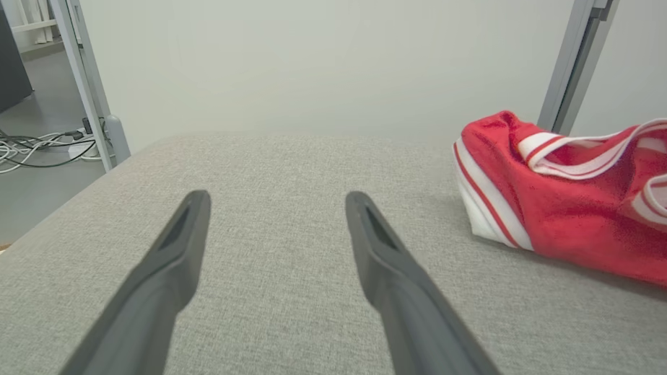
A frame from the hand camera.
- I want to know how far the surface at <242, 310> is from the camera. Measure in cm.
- ~22.0 centimetres
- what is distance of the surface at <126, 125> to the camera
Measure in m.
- ~0.856 metres
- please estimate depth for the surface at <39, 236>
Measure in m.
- ~0.282 metres
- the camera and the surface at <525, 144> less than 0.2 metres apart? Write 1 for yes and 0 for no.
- 0
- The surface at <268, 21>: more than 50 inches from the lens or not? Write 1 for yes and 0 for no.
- 0
